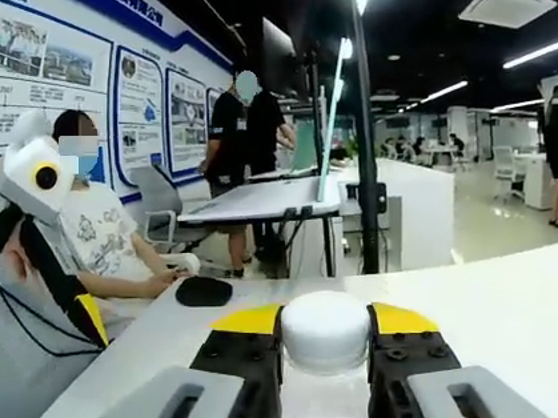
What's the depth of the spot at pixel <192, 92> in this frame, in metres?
3.0 m
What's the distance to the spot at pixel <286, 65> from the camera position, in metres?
1.3 m
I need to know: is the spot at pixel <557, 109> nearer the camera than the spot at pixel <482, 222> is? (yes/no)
yes
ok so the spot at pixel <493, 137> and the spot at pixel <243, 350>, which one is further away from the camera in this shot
the spot at pixel <493, 137>
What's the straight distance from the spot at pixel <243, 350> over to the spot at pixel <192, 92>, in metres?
3.4 m
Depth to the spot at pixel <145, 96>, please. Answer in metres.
2.1 m
